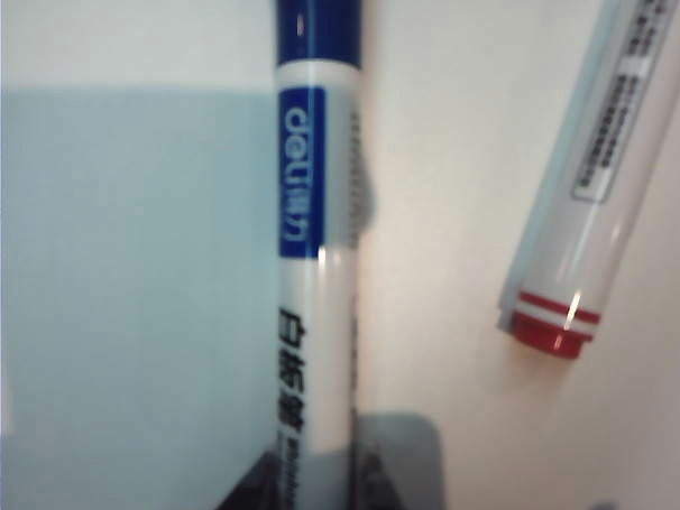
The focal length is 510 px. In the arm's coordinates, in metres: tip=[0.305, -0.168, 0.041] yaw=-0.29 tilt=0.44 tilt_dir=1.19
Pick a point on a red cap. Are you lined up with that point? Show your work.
Red cap: pixel (532, 331)
Where the gripper would land: (318, 474)
Offset right in the picture ≈ 0.040 m
Offset up in the picture ≈ 0.028 m
Picture right, in the arm's axes = (cos(yaw), sin(yaw)) = (cos(-0.29), sin(-0.29)) = (0.958, -0.286)
Picture up, in the arm's axes = (-sin(yaw), cos(yaw)) = (0.286, 0.958)
Move = offset right × picture right + offset up × picture up = 0.040 × (0.958, -0.286) + 0.028 × (0.286, 0.958) = (0.046, 0.015) m
Target = tip + move = (0.305, -0.168) + (0.046, 0.015) = (0.351, -0.153) m
Distance to move = √(0.046² + 0.015²) = 0.048 m
Lined up (within 0.02 m)? 0.048 ≥ 0.02, so no
